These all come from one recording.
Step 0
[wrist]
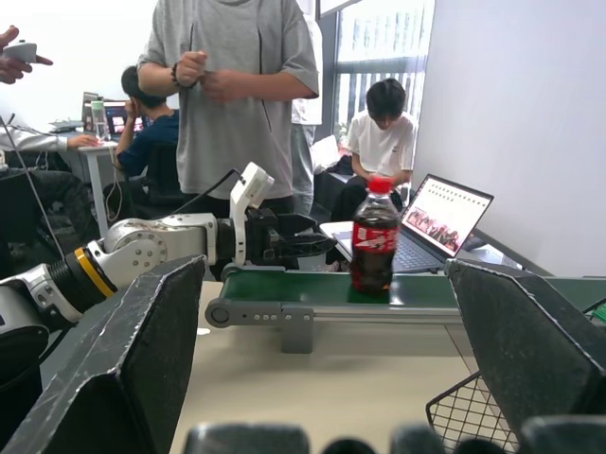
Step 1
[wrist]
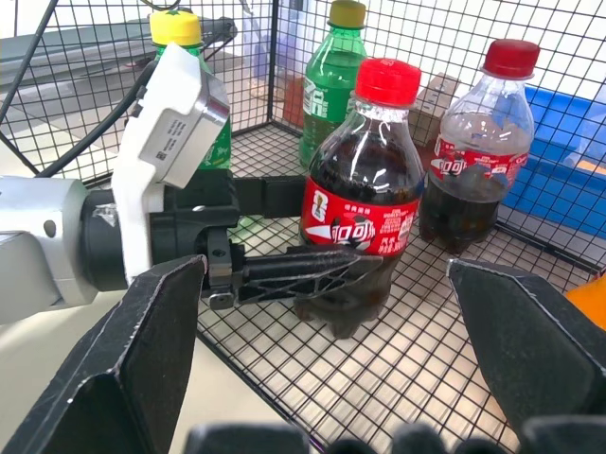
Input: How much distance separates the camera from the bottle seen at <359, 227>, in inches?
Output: 7.7
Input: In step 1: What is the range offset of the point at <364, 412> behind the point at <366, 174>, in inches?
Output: 1.1
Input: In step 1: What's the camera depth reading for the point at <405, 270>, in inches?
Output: 12.1
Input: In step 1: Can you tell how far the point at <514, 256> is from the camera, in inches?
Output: 12.9
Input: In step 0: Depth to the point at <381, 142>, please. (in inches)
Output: 68.0
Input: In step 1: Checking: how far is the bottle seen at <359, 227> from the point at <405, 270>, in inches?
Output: 5.1
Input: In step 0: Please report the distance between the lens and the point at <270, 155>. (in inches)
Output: 39.8
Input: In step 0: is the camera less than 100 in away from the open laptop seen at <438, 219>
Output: yes
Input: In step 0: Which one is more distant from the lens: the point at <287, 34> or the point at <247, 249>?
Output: point at <287, 34>
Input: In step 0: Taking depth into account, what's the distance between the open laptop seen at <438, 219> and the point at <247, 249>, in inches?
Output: 32.9
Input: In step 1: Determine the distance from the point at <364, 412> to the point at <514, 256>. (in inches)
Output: 8.1
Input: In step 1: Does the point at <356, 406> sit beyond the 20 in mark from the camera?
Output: no
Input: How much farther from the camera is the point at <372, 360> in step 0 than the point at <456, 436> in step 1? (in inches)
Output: 10.5
